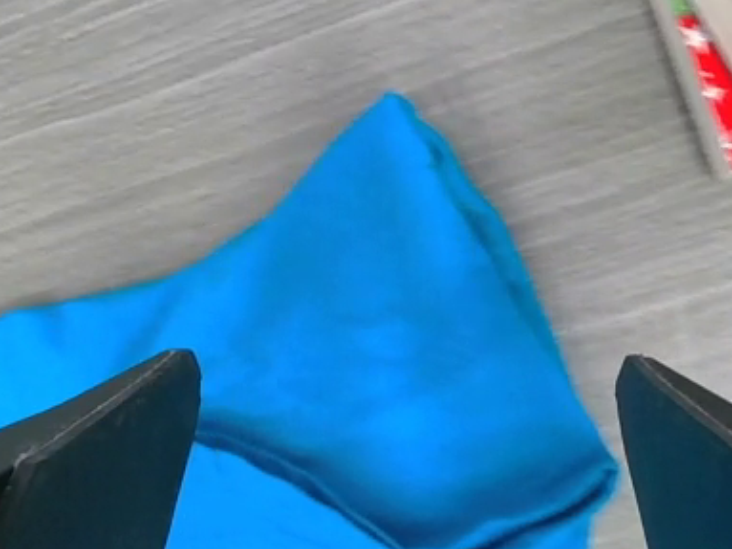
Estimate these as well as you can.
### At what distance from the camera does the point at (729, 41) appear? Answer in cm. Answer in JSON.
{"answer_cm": 21.2}

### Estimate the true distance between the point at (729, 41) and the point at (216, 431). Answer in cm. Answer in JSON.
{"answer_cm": 20.9}

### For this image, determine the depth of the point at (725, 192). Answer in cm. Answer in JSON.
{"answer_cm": 24.1}

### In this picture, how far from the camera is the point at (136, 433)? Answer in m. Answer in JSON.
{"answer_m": 0.119}

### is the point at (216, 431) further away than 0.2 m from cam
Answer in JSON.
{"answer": true}

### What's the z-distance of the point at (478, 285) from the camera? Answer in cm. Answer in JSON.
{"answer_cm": 24.2}

